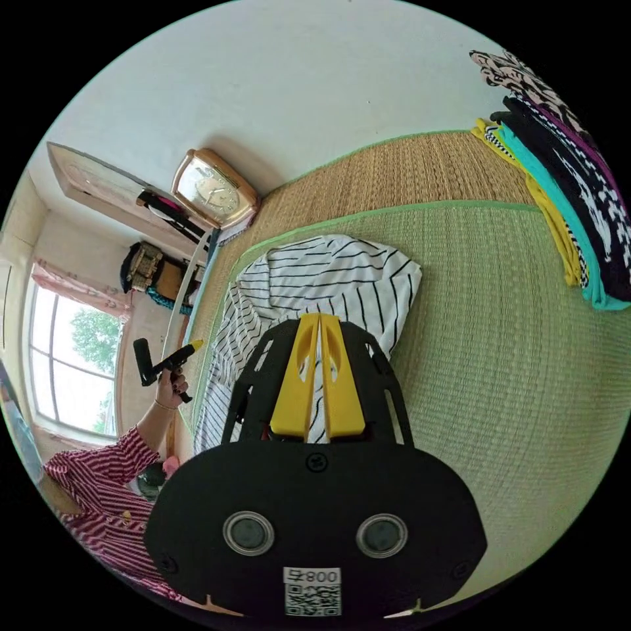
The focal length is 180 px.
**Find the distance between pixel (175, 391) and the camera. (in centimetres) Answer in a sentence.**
The depth of pixel (175, 391) is 36.1cm.

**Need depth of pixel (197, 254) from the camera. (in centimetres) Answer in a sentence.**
In this image, the depth of pixel (197, 254) is roughly 76.9cm.

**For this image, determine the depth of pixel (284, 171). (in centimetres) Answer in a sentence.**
Pixel (284, 171) is at a depth of 50.5cm.

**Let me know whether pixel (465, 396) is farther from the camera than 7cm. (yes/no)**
Yes

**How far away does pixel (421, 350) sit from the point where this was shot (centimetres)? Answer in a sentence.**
Pixel (421, 350) appears at a camera distance of 18.9cm.

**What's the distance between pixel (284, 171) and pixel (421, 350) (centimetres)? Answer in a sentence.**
The actual distance between pixel (284, 171) and pixel (421, 350) is close to 66.6cm.

